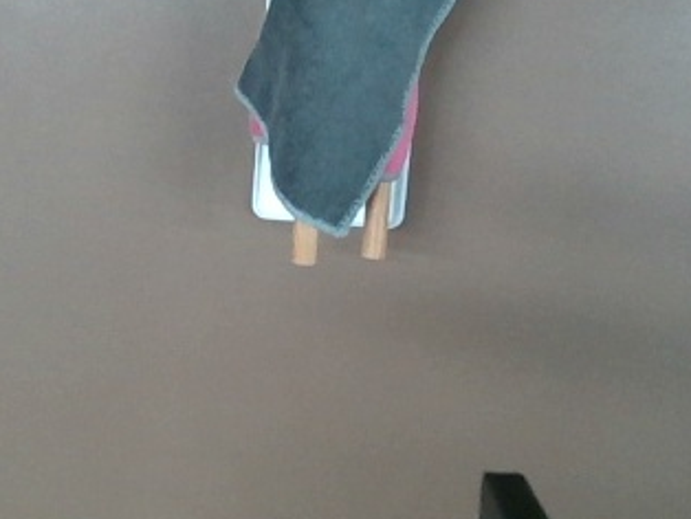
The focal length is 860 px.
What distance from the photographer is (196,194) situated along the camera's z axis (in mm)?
601

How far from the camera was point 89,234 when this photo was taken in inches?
23.81

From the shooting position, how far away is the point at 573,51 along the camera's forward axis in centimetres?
58.5

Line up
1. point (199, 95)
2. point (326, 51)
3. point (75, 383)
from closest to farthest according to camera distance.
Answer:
point (326, 51), point (199, 95), point (75, 383)

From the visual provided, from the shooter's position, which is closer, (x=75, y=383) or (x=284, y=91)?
(x=284, y=91)

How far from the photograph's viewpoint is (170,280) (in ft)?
2.02

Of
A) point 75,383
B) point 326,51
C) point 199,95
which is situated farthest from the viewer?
point 75,383

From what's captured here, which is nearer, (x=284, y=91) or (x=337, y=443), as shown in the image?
(x=284, y=91)

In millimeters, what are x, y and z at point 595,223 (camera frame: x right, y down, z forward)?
(175, -27, 616)

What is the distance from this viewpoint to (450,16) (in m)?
0.58

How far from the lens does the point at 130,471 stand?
0.65 m

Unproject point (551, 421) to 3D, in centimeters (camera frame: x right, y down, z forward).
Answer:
(15.0, 11.8, 65.2)

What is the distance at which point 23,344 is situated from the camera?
62.3 centimetres

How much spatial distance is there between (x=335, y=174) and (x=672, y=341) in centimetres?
31.3

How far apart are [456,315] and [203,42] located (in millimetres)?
265

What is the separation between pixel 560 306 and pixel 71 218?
0.36m

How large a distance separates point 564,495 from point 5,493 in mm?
425

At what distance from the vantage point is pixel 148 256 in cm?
61.1

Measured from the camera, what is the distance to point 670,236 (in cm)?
62.0

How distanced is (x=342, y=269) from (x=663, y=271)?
9.01 inches

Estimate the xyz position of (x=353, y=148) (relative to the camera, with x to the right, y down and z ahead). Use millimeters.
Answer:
(4, -62, 468)

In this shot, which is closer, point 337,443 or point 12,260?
point 12,260

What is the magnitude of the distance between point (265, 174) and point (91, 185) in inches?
4.99
